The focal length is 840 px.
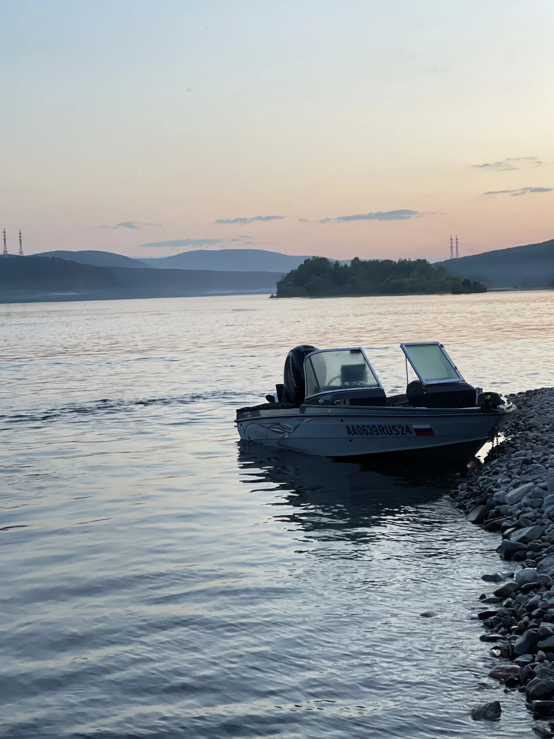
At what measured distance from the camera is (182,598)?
9.45 meters

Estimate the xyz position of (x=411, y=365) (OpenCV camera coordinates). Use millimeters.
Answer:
(2711, -85, 17033)

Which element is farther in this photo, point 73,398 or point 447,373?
point 73,398

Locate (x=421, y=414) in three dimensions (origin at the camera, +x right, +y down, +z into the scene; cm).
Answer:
(270, 85, 1579)

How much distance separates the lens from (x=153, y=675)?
7.47m

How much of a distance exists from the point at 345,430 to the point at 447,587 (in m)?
7.36

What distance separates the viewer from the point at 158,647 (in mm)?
8110

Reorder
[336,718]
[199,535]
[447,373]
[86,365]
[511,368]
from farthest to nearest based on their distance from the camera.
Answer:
1. [86,365]
2. [511,368]
3. [447,373]
4. [199,535]
5. [336,718]

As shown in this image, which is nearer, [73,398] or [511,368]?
[73,398]

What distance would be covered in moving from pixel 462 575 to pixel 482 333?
56.4 meters

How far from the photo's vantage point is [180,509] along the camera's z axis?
45.5 ft

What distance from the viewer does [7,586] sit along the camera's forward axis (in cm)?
1000

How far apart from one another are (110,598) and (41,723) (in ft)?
9.27

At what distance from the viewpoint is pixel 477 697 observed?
679 cm

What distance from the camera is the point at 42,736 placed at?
21.2 feet

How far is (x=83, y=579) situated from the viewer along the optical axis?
33.5 ft

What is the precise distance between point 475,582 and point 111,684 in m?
4.39

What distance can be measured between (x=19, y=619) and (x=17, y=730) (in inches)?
95.7

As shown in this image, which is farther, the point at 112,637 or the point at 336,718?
the point at 112,637

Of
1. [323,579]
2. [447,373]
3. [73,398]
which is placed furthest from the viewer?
[73,398]

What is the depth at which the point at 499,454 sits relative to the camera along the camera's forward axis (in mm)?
17085

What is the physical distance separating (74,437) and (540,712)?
667 inches

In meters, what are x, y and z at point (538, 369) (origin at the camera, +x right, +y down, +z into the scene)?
(10.88, 0.01, 35.16)
